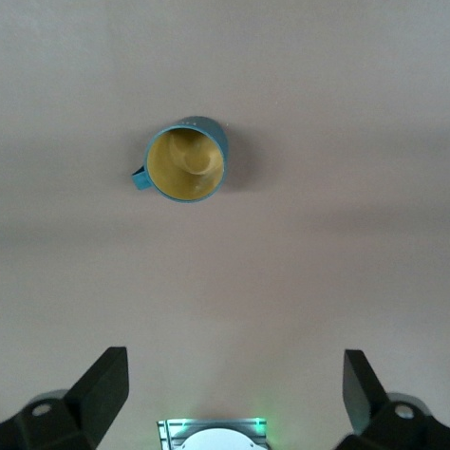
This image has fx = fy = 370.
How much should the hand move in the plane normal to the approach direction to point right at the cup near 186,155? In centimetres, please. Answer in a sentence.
The sideways and vertical offset from the gripper's axis to the cup near 186,155 is 8.4 centimeters left and 11.1 centimeters up.
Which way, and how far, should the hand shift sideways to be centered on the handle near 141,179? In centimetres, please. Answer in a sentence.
I need to move sideways to line up with the handle near 141,179, and the move is 11.8 centimeters left.
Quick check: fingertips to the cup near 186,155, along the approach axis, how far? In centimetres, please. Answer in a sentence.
Projected onto the approach axis, the distance from the fingertips to the cup near 186,155 comes to 31.8 centimeters.
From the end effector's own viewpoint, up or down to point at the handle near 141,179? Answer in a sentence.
To point right at the handle near 141,179, the image-frame shift for the gripper is up.
